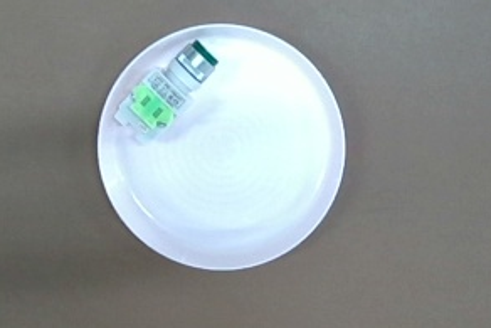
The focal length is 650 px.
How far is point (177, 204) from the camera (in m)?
0.51
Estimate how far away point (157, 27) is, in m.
0.48
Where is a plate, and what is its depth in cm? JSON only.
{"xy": [234, 184], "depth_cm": 50.4}
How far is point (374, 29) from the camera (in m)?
0.48
